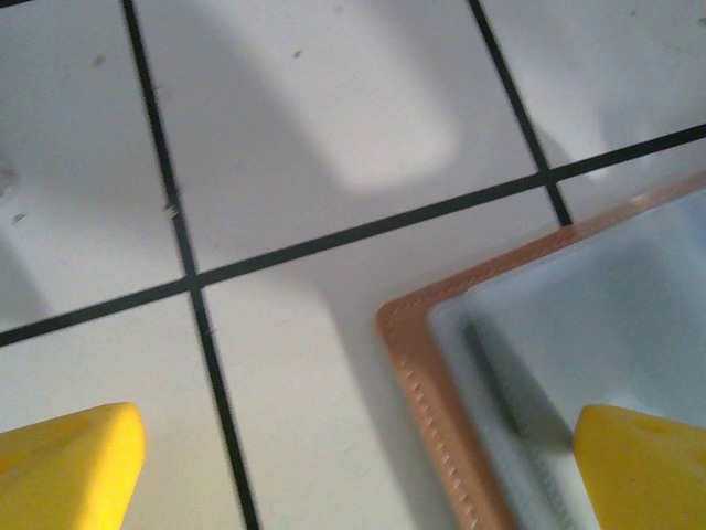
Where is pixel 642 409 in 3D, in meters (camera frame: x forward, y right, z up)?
(0.103, 0.069, -0.034)

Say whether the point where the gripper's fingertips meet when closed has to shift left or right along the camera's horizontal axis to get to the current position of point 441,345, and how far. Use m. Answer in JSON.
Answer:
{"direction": "right", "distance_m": 0.021}

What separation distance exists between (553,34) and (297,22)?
7.6cm

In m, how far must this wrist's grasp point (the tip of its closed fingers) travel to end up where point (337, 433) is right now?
0.015

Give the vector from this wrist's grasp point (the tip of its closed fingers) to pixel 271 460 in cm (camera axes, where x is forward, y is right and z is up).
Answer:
(1.2, -2.1, -1.3)

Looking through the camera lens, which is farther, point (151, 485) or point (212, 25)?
point (212, 25)

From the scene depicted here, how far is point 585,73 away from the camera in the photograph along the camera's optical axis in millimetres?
125

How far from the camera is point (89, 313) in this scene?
4.44 inches

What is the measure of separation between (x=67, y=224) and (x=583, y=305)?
0.450ft

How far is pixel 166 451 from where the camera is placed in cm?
10.6

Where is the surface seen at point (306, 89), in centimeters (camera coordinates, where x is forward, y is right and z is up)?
(12.4, -1.3, 5.1)

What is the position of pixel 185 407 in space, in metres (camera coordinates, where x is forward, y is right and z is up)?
(0.108, -0.041, -0.035)

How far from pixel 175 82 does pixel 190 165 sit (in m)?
0.026

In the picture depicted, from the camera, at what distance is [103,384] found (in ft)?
0.359

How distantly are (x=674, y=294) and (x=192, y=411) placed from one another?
0.125m

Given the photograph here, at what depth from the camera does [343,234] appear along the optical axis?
0.116 m

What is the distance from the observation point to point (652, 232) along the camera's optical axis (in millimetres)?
115

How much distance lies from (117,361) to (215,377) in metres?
0.026

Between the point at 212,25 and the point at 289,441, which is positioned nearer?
the point at 289,441

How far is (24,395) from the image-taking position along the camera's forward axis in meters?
0.109

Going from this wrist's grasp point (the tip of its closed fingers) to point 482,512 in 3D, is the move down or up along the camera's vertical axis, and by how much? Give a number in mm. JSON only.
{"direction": "down", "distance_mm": 22}

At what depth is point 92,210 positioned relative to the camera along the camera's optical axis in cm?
11.8

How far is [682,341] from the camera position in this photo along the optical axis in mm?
106

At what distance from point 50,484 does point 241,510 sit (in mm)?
49

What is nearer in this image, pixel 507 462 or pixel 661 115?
pixel 507 462
